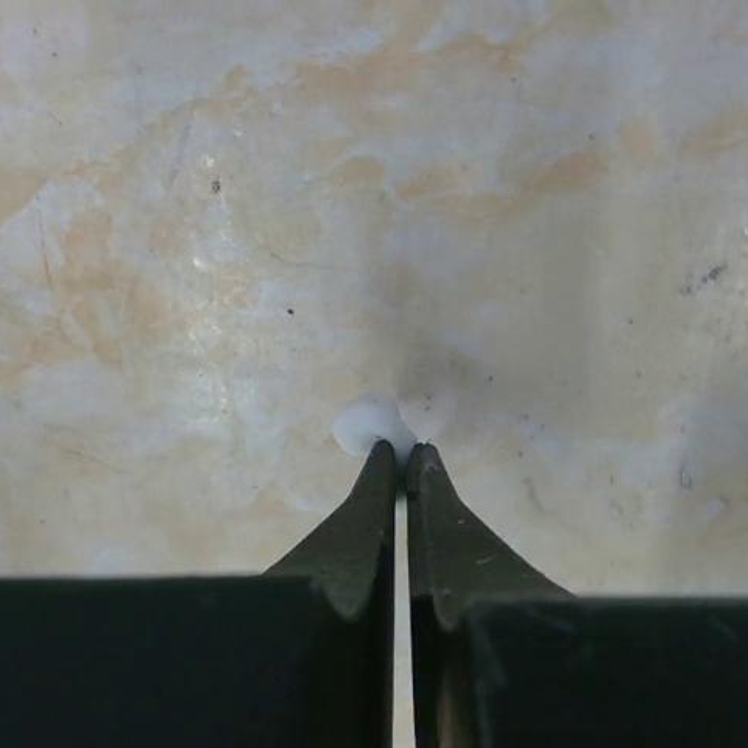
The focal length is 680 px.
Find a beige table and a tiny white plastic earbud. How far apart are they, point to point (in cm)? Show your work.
Beige table: pixel (47, 236), depth ≈ 18.0 cm
Tiny white plastic earbud: pixel (368, 424), depth ≈ 18.3 cm
Difference across the image ≈ 10.0 cm
Depth difference = 18.3 − 18.0 = 0.3 cm
Straight-line distance = √(difference across the image² + depth difference²) = √(10.0² + 0.3²) = 10.0 cm
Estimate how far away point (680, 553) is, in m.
0.181
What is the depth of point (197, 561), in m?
0.207
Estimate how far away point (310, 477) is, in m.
0.191
